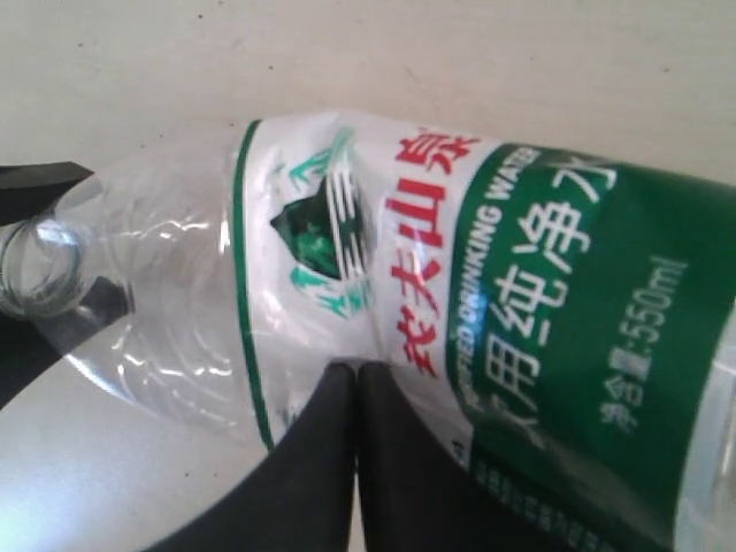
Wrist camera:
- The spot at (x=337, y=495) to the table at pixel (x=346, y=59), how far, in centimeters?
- 10.2 centimeters
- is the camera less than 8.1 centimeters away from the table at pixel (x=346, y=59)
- no
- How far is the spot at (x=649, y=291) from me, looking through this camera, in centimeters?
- 7.3 centimeters
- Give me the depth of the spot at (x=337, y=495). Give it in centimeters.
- 7.2 centimeters
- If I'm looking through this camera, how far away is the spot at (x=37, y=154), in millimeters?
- 203 millimeters
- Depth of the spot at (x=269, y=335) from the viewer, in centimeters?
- 11.8 centimeters
